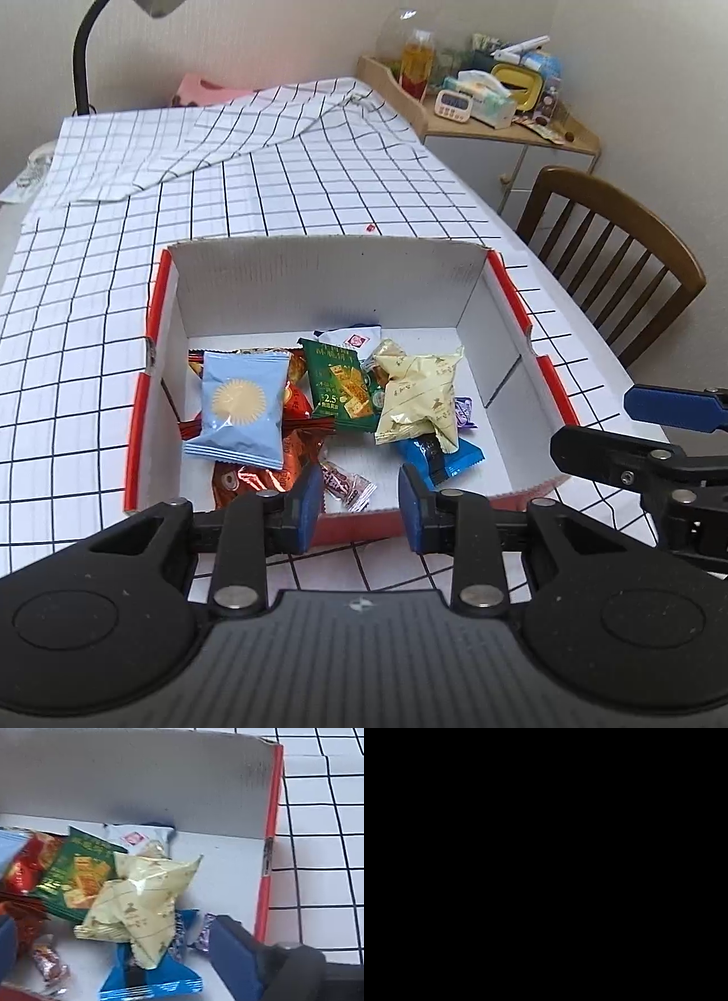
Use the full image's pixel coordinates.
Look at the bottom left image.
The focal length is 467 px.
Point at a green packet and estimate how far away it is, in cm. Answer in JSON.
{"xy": [77, 878], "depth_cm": 35.5}
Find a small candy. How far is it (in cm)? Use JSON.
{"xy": [52, 968], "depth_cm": 34.0}
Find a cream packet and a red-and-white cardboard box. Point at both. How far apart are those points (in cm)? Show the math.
Cream packet: pixel (140, 906), depth: about 29.6 cm
Red-and-white cardboard box: pixel (124, 765), depth: about 39.6 cm
Difference across the image: about 10.1 cm
Depth difference = 39.6 - 29.6 = 10.0 cm
Straight-line distance = sqrt(difference across the image^2 + depth difference^2) = sqrt(10.1^2 + 10.0^2) = 14.2 cm
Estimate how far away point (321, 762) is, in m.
0.460
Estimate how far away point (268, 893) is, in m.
0.246
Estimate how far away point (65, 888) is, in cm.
34.7
